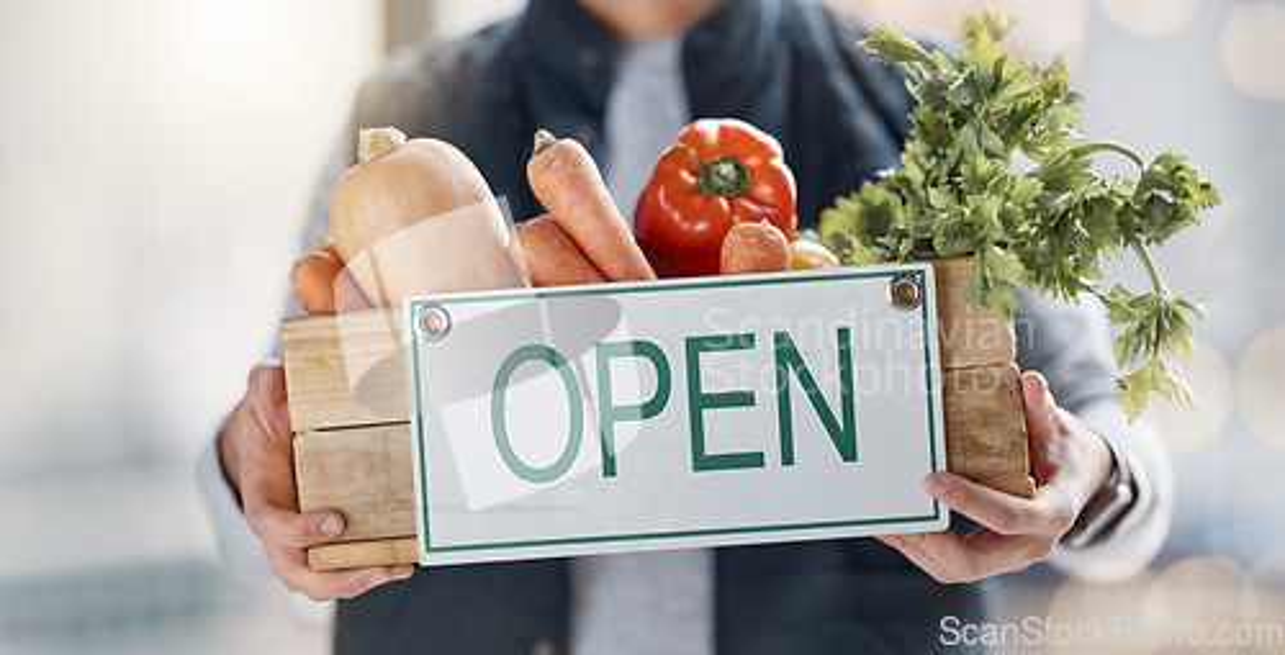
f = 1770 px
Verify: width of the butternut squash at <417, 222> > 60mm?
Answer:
yep
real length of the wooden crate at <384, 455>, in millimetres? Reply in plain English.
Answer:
I'd guess 393mm.
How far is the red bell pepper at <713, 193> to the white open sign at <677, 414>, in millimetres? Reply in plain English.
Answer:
133mm
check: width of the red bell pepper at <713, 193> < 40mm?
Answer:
nope
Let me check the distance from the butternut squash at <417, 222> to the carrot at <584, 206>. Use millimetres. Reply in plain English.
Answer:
It's about 93mm.
